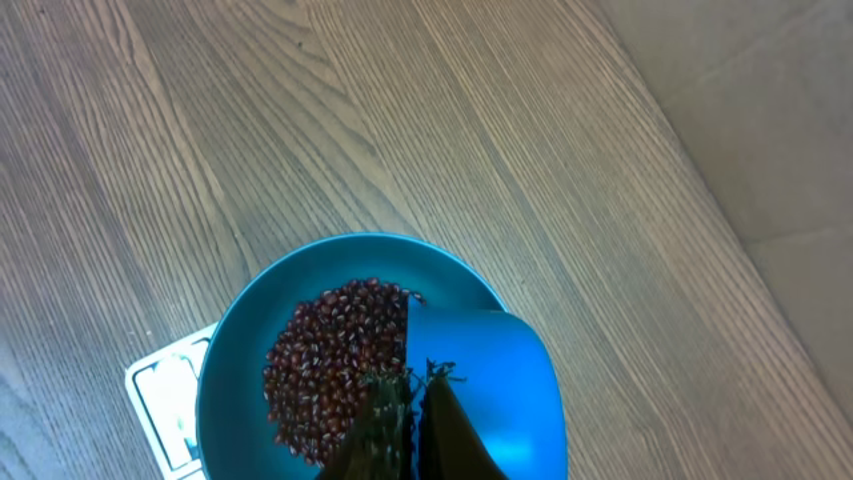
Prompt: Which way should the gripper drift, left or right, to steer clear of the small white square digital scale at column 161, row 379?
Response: right

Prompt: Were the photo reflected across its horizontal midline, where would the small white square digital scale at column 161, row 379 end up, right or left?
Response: left

